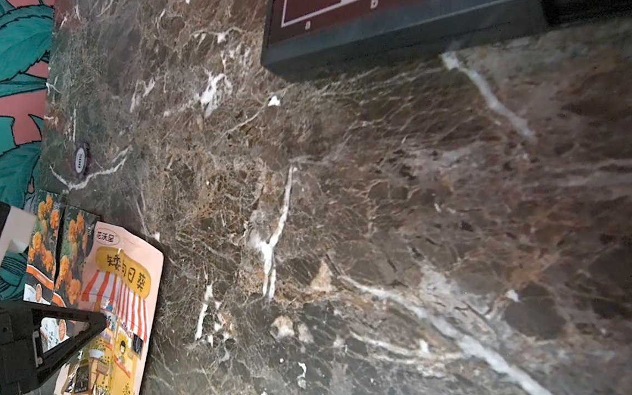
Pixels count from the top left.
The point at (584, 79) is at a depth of 14.7 cm.
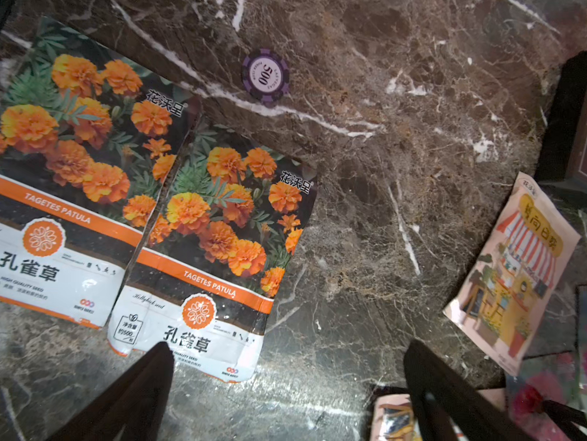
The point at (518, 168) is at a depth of 27.2 cm.
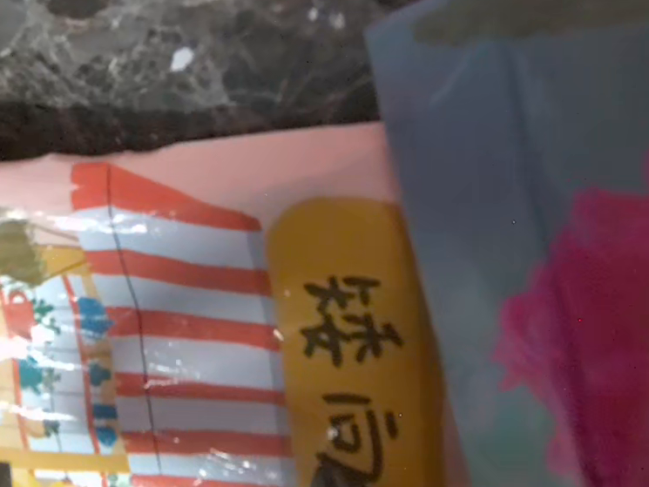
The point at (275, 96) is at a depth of 8.9 cm.
